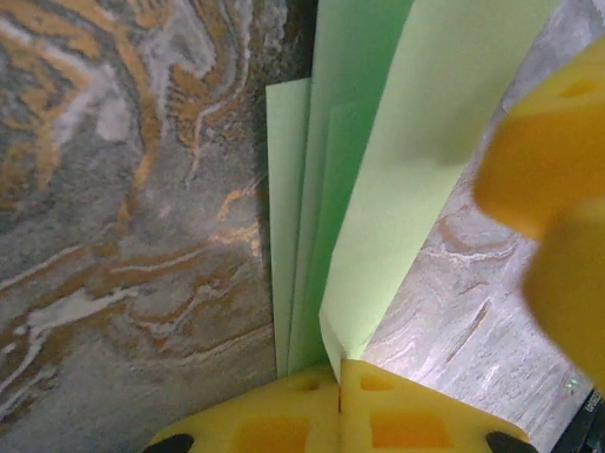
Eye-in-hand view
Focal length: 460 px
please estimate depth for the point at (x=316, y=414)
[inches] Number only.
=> 2.7
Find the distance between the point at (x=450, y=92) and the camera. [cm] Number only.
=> 7.2
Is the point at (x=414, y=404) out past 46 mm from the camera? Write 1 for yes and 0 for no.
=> 1
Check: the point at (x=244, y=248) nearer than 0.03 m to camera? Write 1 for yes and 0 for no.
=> 0
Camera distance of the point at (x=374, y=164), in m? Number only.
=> 0.072
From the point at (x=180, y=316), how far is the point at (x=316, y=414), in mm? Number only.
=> 25
